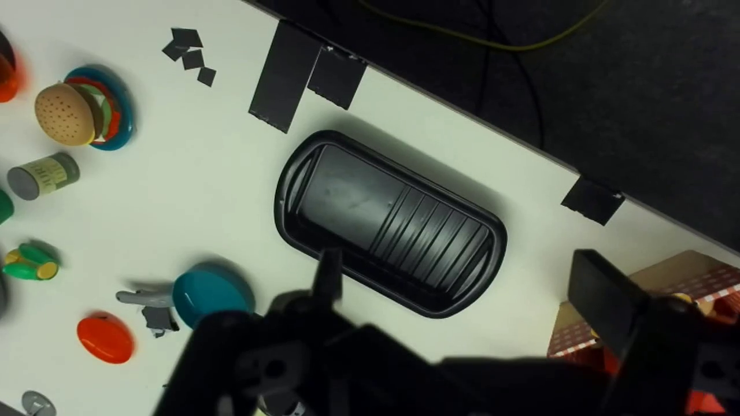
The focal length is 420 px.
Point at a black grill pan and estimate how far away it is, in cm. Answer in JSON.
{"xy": [382, 214], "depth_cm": 48.6}
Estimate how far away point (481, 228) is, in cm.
46.2
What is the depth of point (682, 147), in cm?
109.7
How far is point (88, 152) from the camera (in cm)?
54.6
